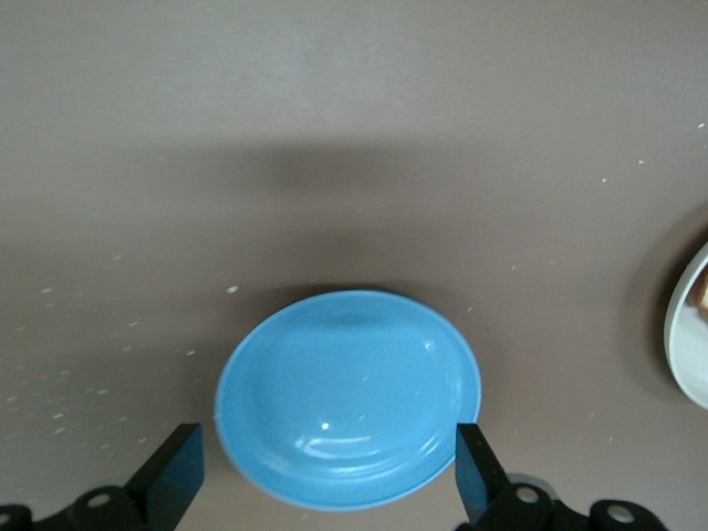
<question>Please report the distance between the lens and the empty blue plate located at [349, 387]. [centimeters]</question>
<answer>About 34.1 cm.</answer>
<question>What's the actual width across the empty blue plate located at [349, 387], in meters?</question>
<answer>About 0.202 m.</answer>
